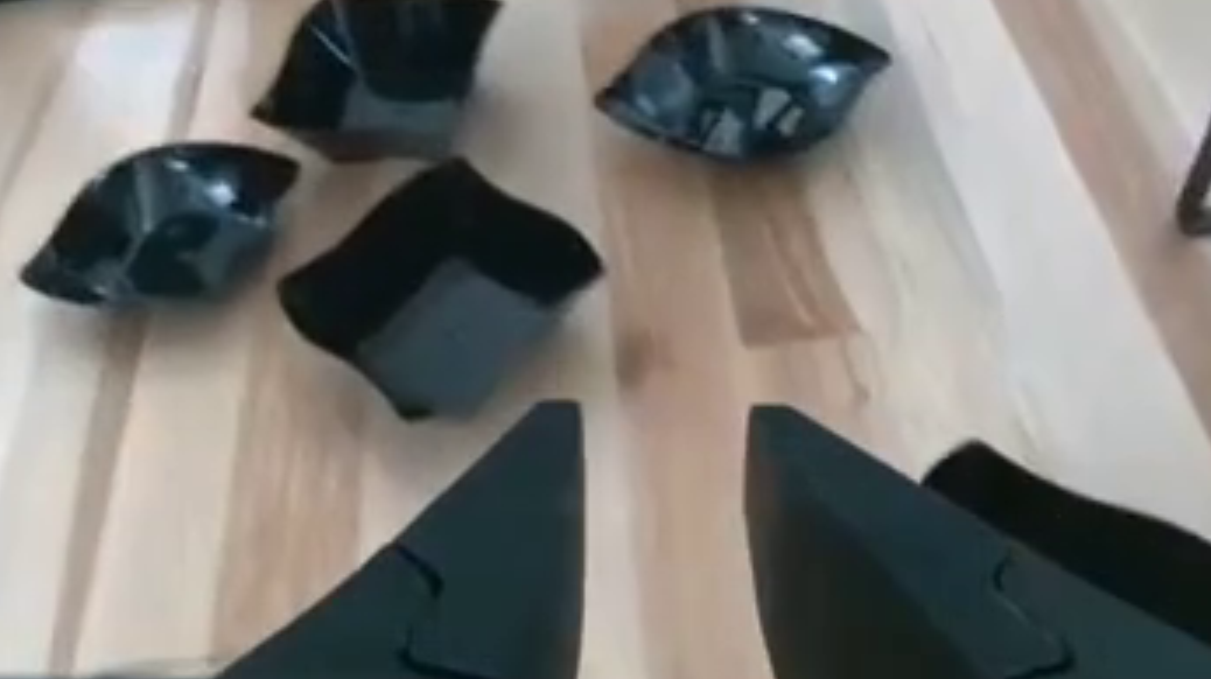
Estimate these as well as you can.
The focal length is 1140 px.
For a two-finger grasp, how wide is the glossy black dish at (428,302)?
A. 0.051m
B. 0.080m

B

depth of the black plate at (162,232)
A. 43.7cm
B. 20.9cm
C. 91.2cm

A

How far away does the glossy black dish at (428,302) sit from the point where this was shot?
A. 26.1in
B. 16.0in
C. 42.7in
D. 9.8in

B

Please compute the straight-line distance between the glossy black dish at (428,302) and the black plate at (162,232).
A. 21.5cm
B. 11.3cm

B

